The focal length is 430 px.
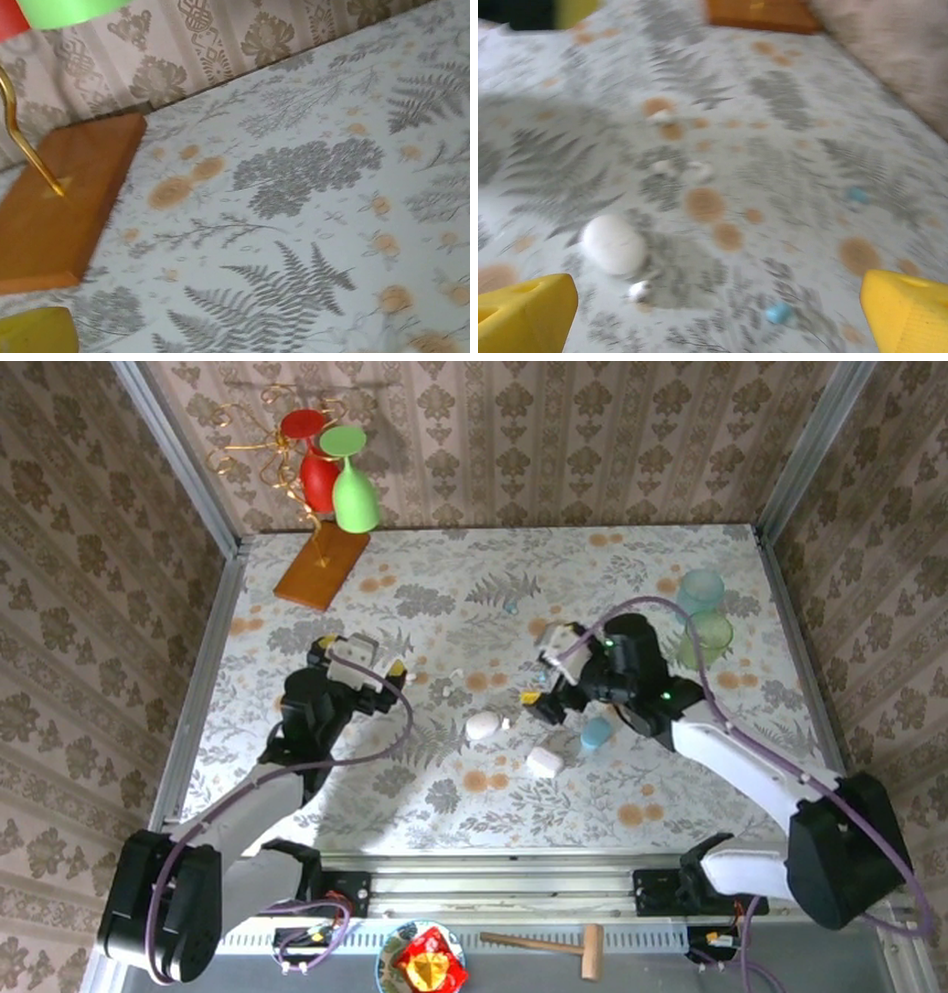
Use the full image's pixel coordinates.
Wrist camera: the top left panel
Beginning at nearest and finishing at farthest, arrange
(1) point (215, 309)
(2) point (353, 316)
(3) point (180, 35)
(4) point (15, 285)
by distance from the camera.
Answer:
(2) point (353, 316), (1) point (215, 309), (4) point (15, 285), (3) point (180, 35)

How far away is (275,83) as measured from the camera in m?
0.489

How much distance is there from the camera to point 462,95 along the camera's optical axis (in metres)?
0.373

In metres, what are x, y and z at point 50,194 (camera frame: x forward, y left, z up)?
(0.430, 0.175, -0.017)

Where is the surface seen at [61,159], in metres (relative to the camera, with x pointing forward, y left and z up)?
(0.472, 0.181, 0.018)

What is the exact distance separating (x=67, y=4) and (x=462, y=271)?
30.2 centimetres

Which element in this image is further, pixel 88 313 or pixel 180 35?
pixel 180 35

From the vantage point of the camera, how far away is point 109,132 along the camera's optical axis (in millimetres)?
482

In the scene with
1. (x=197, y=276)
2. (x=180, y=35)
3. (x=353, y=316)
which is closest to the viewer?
(x=353, y=316)

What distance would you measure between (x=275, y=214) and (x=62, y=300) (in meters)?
0.176

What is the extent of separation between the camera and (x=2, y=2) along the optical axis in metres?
0.320

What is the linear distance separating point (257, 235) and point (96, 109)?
0.973ft

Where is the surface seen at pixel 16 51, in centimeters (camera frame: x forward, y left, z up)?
(47.2, 22.7, 13.2)

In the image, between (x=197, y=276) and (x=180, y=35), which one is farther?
(x=180, y=35)

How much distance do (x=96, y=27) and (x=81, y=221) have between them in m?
0.219

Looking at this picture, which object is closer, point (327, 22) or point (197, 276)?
point (197, 276)

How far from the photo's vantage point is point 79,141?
486 mm

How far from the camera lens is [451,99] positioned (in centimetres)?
37.2

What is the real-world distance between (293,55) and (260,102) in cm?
11.3

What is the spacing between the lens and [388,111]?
388 millimetres

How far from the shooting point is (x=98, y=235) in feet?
1.261

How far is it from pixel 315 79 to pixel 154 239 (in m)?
0.244

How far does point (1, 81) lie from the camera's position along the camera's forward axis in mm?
349
